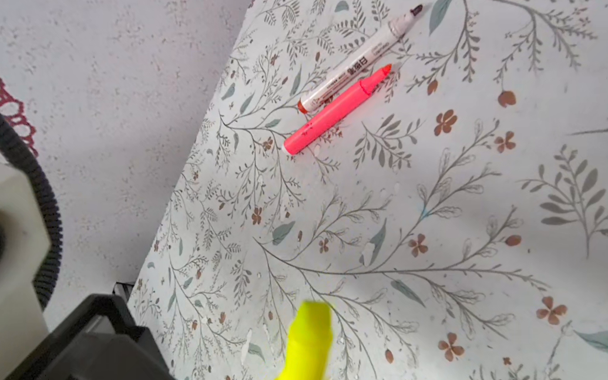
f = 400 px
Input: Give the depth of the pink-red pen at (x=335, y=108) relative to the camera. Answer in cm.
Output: Estimated at 34.5cm.
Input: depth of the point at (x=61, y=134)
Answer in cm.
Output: About 56.5cm.
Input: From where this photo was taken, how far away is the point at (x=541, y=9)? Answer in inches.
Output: The camera is 9.7in from the point at (x=541, y=9).
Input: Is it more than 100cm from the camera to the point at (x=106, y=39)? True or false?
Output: False
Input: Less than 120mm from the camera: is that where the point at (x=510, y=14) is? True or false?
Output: False
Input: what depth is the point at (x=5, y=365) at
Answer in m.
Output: I'd estimate 0.122m.
